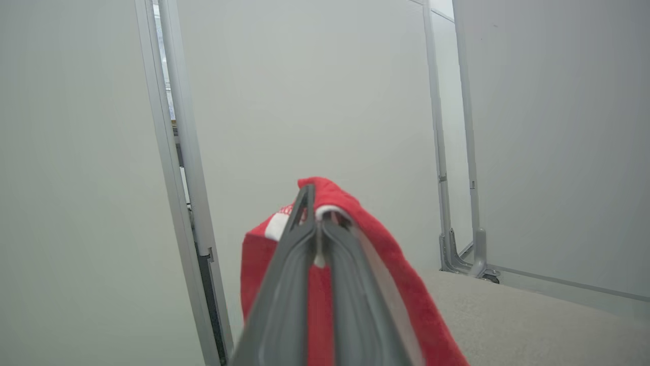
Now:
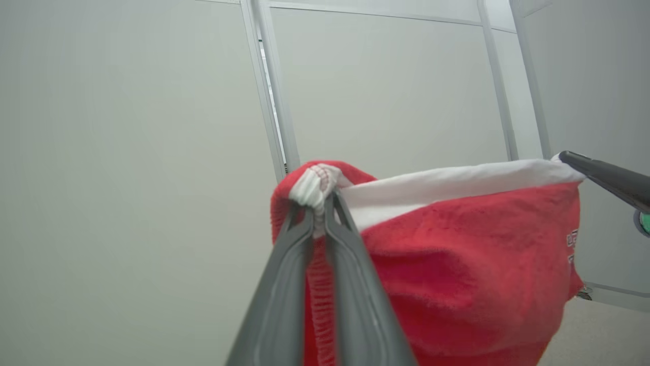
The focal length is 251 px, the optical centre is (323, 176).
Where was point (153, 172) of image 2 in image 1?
out of view
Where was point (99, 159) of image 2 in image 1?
out of view
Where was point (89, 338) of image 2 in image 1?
out of view
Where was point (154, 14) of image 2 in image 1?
out of view
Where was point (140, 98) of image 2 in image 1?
out of view
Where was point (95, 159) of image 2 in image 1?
out of view
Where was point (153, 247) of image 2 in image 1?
out of view
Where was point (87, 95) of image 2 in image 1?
out of view
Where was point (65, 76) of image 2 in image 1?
out of view
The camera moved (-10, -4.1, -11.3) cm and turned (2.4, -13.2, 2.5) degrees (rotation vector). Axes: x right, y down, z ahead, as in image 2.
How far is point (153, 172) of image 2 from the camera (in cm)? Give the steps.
Match in image 1: out of view, so can't triangulate
Estimated depth ≈ 56.1 cm
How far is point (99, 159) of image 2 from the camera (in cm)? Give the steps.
Match in image 1: out of view, so can't triangulate
Estimated depth ≈ 51.9 cm
